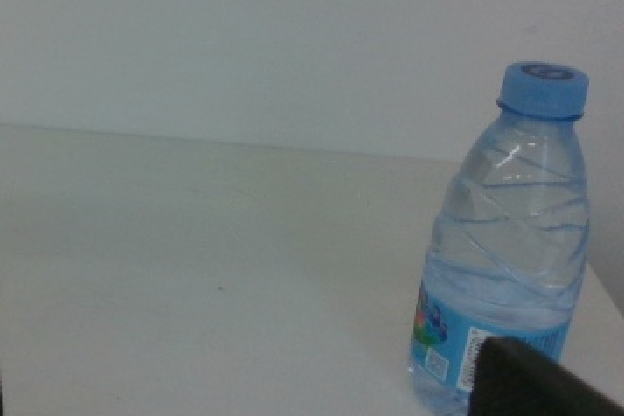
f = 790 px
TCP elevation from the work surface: 0.171 meters.
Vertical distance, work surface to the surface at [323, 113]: 0.030 meters.
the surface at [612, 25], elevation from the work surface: 0.116 meters.
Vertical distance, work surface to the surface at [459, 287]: 0.071 meters.
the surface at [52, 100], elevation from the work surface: 0.022 meters.
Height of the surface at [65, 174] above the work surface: 0.000 meters.
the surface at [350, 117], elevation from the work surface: 0.028 meters.
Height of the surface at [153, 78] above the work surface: 0.048 meters.
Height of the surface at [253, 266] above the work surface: 0.000 meters.
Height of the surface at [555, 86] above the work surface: 0.160 meters.
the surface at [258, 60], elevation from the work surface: 0.070 meters.
